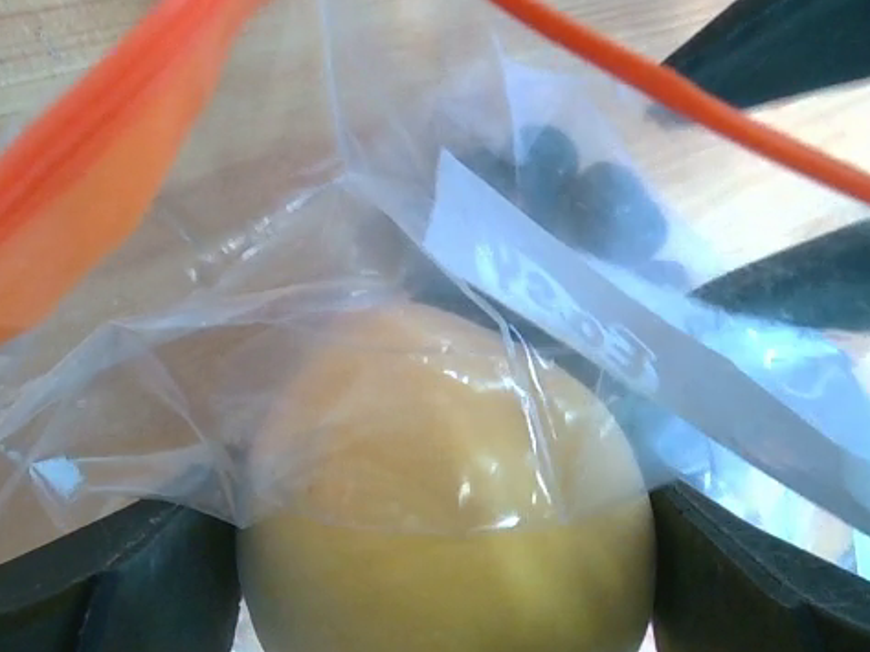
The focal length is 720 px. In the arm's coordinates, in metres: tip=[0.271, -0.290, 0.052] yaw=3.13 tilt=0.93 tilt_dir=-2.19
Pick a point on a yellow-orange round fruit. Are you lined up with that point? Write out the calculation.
Yellow-orange round fruit: pixel (445, 546)
Where the gripper would land, going straight down: (448, 473)
Error right in the image ~ -0.027 m
Error up in the image ~ 0.002 m
Image right, in the arm's axes = (cos(yaw), sin(yaw)) = (cos(3.13), sin(3.13)) = (-1.000, 0.012)
Image up, in the arm's axes = (-sin(yaw), cos(yaw)) = (-0.012, -1.000)
Move = error right * image right + error up * image up = -0.027 * (-1.000, 0.012) + 0.002 * (-0.012, -1.000) = (0.027, -0.002) m
Target = tip + move = (0.271, -0.290) + (0.027, -0.002) = (0.298, -0.292) m
Distance to move = sqrt(0.027**2 + (-0.002)**2) = 0.027 m
Lined up (within 0.02 m)? 0.027 >= 0.02, so no
